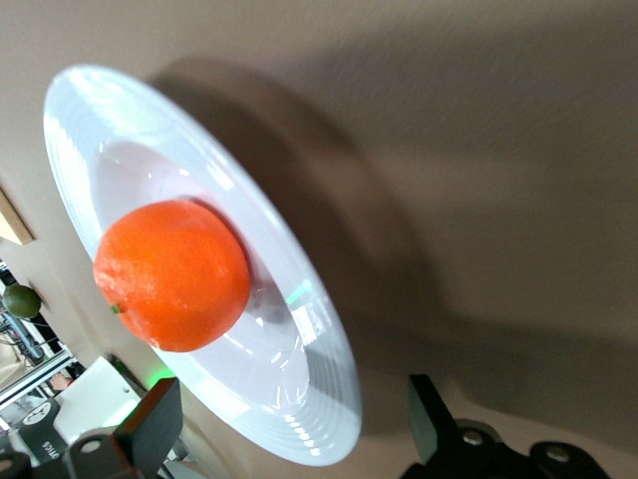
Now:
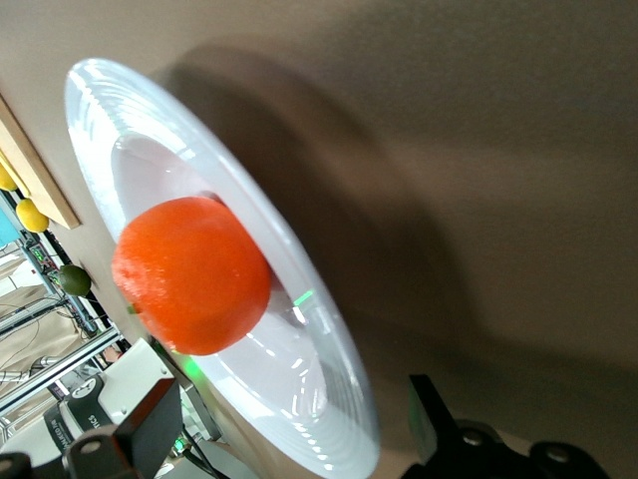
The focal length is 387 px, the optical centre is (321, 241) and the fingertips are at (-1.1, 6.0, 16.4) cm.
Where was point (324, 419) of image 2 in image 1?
[307, 405]
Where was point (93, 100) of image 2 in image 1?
[77, 107]
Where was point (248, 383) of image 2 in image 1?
[226, 383]
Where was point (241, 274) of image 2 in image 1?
[225, 272]
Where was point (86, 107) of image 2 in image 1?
[69, 114]
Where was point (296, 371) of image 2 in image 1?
[276, 364]
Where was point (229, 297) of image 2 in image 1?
[214, 294]
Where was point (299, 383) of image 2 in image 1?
[279, 376]
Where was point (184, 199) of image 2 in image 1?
[165, 202]
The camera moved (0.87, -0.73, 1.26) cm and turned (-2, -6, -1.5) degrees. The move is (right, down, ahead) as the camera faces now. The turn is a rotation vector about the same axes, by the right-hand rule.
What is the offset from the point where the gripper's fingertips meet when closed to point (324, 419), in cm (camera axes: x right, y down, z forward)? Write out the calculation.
In image 1: (307, 405)
Lens distortion: small
Without the rotation = (307, 405) rotated by (2, 6, 1.5) degrees = (343, 390)
Shift in y = 390 - 419 = -29 px
Pixels from centre = 390 - 241 = 149 px
Depth = (focal length × move down - pixels from centre × move ahead) / shift = (387 × (-0.73) - 149 × 1.26) / (-29) = (-282.51 - 187.74) / (-29) = -470.25 / (-29) = 16.2 cm
Right of the camera = (x - centre x) × depth / focal length = (324 - 321) × 16.2 / 387 = 0.1 cm
Down from the camera = (y - centre y) × depth / focal length = (419 - 241) × 16.2 / 387 = 7.5 cm
From the fingertips = (right, down, depth) - fingertips = (0.1, 7.5, 16.2) - (-1.1, 6.0, 16.4) = (1.2, 1.5, -0.2) cm
Would the fingertips close on that exact spot? maybe
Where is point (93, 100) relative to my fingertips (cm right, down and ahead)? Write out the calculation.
In image 1: (77, 107)
Lens distortion: small
Without the rotation = (77, 107) rotated by (2, 6, 1.5) degrees = (131, 94)
Shift in x = 131 - 93 = 38 px
Pixels from centre = 131 - 321 = -190 px
Depth = (focal length × move right - pixels from centre × move ahead) / shift = (387 × 0.87 - (-190) × 1.26) / 38 = (336.69 - (-239.4)) / 38 = 576.09 / 38 = 15.2 cm
Right of the camera ≈ -9.1 cm
Down from the camera ≈ -5.6 cm
From the fingertips = (right, down, depth) - fingertips = (-9.1, -5.6, 15.2) - (-1.1, 6.0, 16.4) = (-8.0, -11.6, -1.2) cm
Would the fingertips close on that exact spot? no
